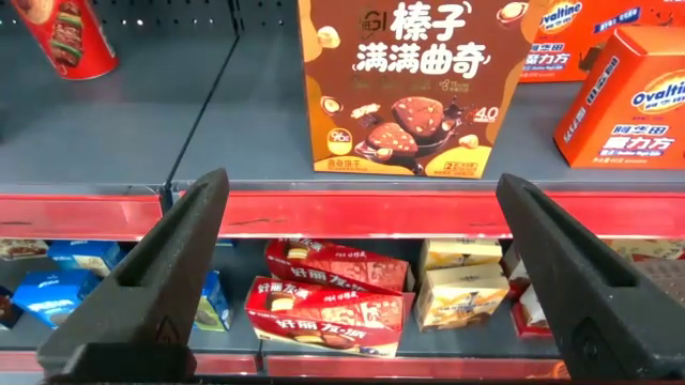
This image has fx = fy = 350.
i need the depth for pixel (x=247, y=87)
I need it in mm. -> 390 mm
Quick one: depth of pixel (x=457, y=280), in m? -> 0.533 m
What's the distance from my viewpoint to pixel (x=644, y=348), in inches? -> 2.4 in
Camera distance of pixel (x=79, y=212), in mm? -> 299 mm
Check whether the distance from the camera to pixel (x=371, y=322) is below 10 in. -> no
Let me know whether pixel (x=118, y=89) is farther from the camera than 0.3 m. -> yes
